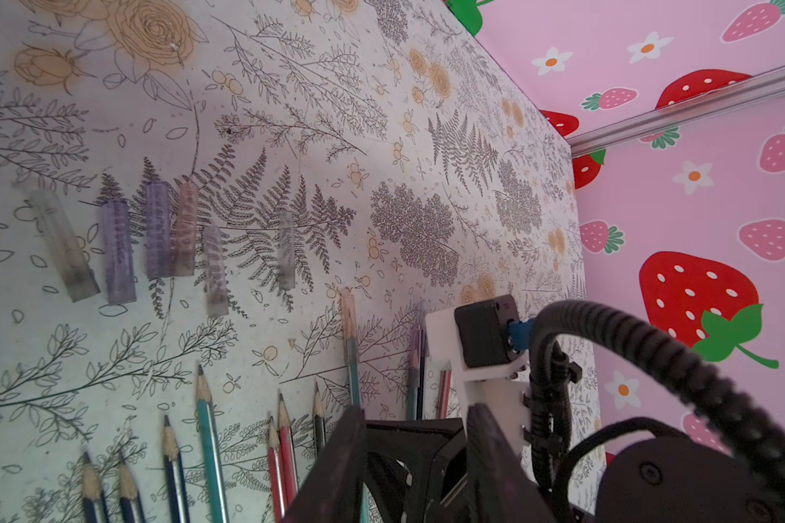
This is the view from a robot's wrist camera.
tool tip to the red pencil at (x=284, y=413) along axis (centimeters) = 8.0
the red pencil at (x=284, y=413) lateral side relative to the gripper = left
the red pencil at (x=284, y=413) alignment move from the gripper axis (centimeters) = left by 8.1 and down by 11.0
